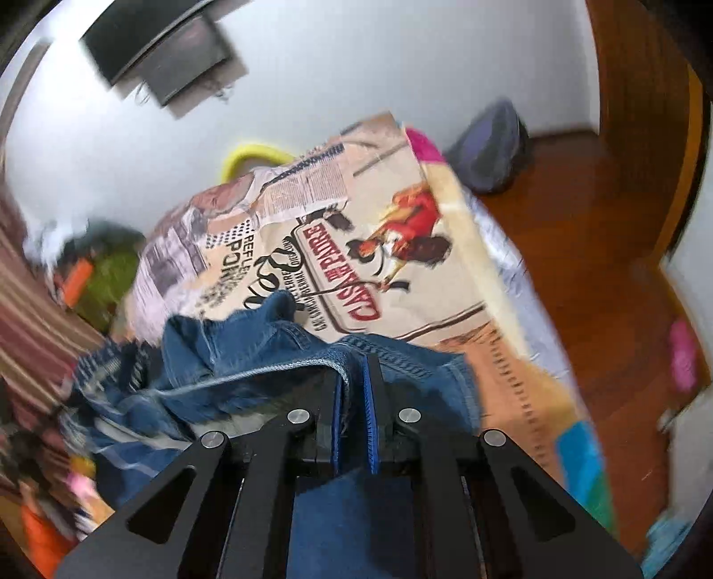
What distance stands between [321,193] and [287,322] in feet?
1.105

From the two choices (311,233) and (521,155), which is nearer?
(311,233)

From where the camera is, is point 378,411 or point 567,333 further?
point 567,333

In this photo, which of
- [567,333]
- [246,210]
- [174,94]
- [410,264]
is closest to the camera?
[410,264]

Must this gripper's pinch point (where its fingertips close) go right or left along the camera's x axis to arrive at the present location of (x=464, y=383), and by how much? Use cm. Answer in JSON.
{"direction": "right", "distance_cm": 8.1}

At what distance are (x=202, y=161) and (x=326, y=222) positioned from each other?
1101mm

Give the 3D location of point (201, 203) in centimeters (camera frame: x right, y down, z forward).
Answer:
(-38.0, -23.9, 61.4)

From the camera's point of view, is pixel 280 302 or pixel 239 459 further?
pixel 280 302

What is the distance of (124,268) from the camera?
4.255ft

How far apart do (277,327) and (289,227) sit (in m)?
0.293

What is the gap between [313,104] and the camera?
3.343 feet

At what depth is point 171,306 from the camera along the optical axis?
498mm

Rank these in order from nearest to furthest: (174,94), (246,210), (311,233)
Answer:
(311,233) < (246,210) < (174,94)

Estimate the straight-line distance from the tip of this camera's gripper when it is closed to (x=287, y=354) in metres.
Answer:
0.119

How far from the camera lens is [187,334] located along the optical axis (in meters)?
0.304

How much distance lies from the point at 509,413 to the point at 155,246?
76.2cm

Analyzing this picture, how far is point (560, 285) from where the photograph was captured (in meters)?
0.728

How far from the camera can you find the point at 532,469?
0.156ft

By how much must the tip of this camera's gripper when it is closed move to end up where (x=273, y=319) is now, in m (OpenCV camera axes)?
(-0.074, -0.013, 0.135)

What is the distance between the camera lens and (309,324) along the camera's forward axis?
0.313 m

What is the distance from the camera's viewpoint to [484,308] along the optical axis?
29.2 centimetres

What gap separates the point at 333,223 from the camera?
1.551ft

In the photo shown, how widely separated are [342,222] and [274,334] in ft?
0.917

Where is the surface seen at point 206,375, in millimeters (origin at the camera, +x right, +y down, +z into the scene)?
(-154, 87, 262)

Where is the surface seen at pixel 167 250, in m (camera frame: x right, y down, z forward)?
(-0.437, -0.110, 0.558)

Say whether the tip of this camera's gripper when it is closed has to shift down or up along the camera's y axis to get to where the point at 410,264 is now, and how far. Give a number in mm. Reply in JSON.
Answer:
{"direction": "up", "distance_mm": 77}

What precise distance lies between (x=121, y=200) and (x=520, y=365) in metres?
1.880
